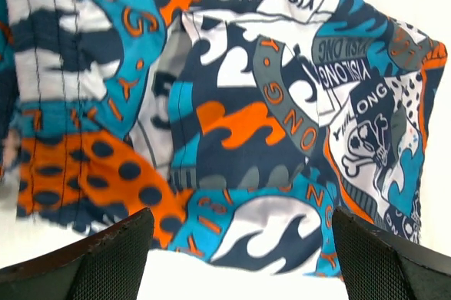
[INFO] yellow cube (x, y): Not visible.
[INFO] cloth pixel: (250, 121)
